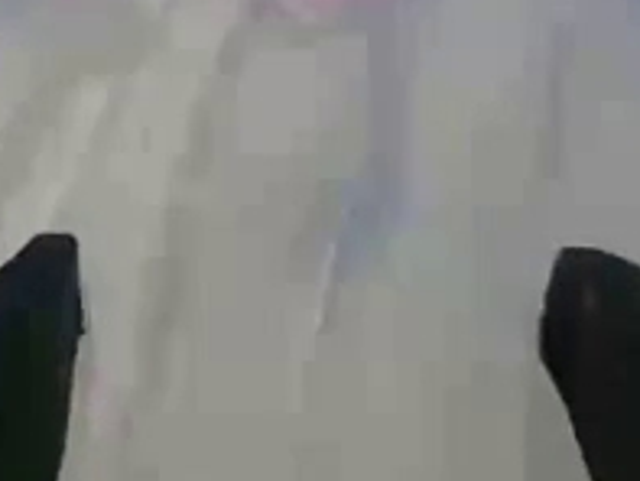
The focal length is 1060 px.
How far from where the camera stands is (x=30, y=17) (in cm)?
19.6

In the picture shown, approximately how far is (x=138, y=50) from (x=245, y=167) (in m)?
0.03

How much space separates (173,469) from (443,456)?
42mm

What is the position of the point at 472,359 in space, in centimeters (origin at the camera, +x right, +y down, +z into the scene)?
(2.4, 1.9, 17.7)

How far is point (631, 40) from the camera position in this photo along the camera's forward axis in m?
0.20

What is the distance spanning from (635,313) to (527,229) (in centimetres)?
9.4

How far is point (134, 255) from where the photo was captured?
18.0 cm

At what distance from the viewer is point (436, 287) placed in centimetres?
18.1

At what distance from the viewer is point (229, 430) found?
171 millimetres

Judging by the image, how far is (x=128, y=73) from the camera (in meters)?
0.19

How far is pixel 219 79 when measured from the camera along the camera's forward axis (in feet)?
0.63

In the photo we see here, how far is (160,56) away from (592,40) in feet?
0.27

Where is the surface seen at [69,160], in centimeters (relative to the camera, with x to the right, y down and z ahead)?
(-4.5, -1.4, 18.6)

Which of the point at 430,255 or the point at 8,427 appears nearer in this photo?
the point at 8,427

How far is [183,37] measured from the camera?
19.6 cm

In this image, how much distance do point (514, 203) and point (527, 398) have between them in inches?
1.33

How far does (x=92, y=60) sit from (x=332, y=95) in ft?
0.15

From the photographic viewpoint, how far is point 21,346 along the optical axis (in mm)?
81

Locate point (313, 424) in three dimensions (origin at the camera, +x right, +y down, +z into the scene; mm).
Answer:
(-2, 29, 172)
